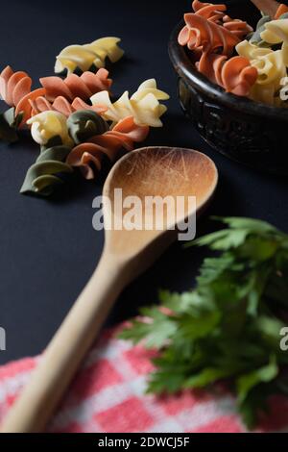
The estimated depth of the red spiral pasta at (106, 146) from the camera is 47.4 centimetres.
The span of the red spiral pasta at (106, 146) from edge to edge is 1.3 centimetres.
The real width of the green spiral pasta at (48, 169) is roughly 1.4 centimetres.
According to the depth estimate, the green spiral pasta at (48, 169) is 46.0 centimetres from the camera.
